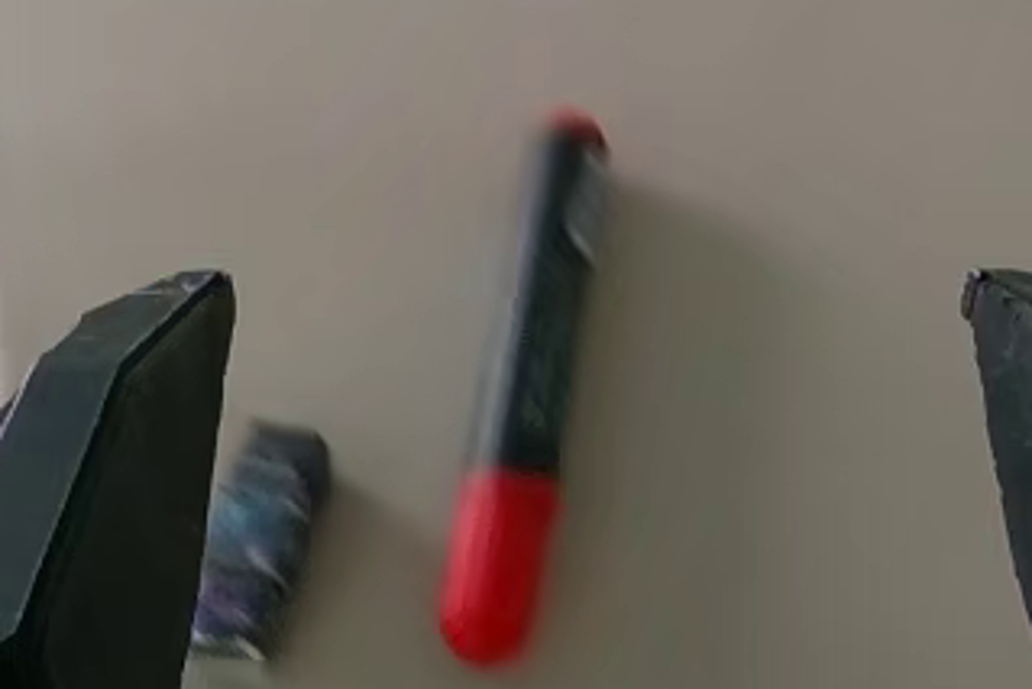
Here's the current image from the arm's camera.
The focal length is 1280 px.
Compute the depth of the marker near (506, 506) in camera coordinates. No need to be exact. 222 mm
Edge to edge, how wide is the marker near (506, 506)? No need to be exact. 15 mm
